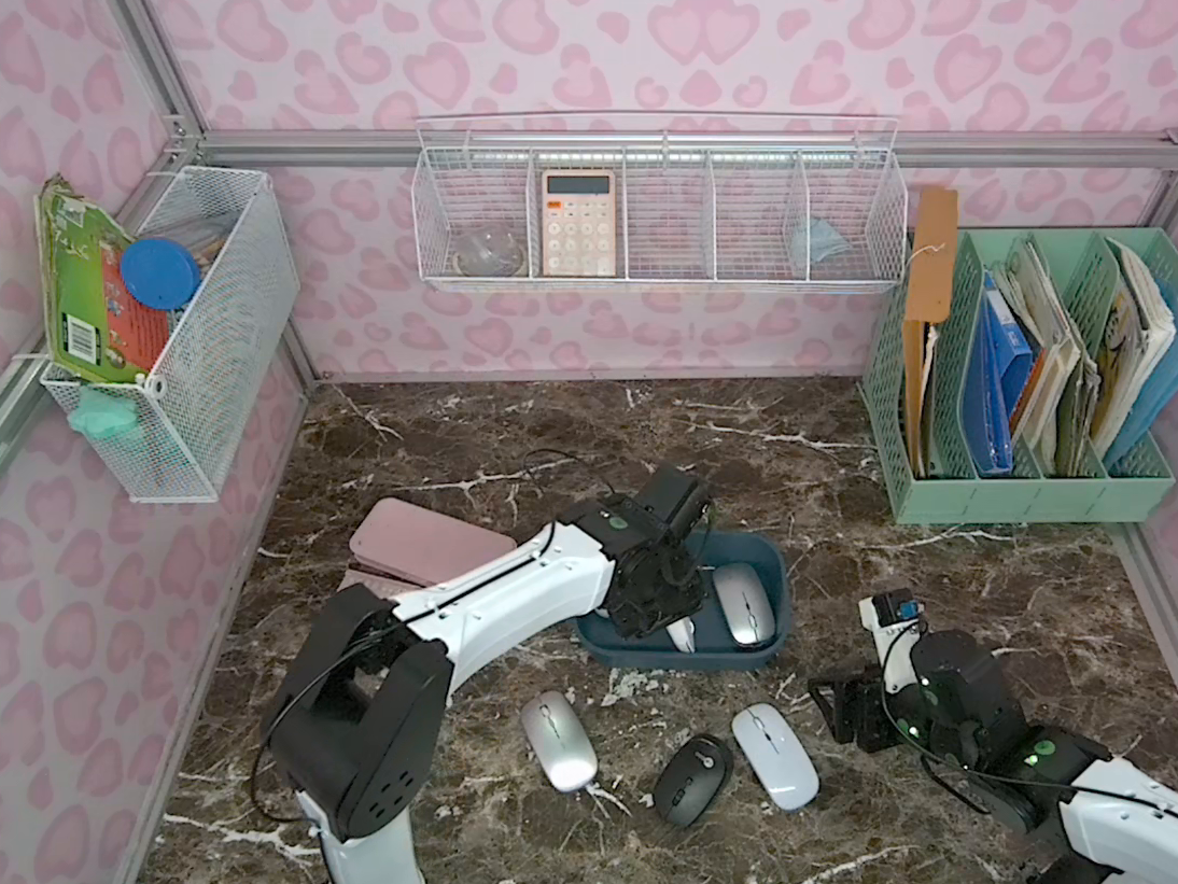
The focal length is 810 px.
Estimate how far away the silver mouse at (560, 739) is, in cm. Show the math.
Opposite edges: (535, 690), (584, 788)
Real size ≈ 11.6 cm
Size in pixels = √((584 − 535)² + (788 − 690)²) = 110 px
Depth = focal length × real size / size in pixels = 810 × 11.6 / 110 = 85.4 cm
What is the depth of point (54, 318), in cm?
66.5
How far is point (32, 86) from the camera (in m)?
0.73
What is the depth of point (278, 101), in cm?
94.2
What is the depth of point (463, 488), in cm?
110.2
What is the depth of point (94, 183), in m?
0.82
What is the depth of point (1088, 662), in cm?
93.3
